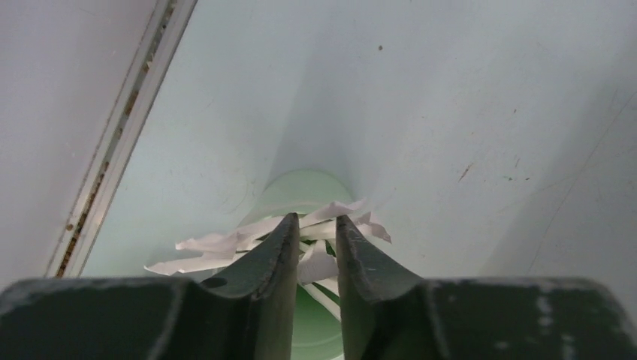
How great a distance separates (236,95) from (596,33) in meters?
0.361

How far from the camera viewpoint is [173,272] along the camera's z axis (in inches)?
13.98

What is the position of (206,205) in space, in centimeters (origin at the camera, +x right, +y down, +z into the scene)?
(-12.0, 2.6, 34.3)

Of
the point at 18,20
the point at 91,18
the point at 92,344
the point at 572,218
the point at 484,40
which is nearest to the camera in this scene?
the point at 92,344

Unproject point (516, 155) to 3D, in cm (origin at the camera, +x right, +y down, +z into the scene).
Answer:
(20.6, -2.7, 33.6)

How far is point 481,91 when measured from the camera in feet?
1.062

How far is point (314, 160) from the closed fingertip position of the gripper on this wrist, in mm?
190

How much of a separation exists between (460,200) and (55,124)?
40.9 cm

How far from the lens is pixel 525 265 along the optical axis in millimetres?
358

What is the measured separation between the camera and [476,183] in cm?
34.1

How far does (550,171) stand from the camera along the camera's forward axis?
33.9 centimetres

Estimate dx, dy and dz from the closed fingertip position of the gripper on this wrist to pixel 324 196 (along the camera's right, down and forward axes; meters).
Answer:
(0.006, -0.002, 0.191)

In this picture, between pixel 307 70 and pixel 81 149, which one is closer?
pixel 307 70

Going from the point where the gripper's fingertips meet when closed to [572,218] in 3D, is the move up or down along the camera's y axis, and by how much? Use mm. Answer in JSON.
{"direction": "down", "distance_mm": 23}

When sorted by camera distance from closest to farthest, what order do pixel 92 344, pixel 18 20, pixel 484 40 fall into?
1. pixel 92 344
2. pixel 18 20
3. pixel 484 40

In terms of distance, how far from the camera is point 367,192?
342 millimetres

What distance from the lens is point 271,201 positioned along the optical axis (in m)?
0.342

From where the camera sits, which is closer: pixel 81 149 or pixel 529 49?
pixel 529 49

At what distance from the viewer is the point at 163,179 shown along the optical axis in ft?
1.108

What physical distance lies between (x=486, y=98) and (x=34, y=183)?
1.505 feet

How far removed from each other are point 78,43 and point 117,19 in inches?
1.93

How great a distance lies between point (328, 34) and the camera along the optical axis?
313 millimetres

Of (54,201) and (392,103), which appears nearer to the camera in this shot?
(392,103)

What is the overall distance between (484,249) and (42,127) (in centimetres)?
45.6

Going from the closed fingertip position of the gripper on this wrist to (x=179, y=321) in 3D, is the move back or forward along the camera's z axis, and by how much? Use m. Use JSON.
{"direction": "back", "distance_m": 0.112}

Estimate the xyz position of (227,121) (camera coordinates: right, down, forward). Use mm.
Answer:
(-94, -60, 328)

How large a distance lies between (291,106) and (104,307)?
12.06 inches
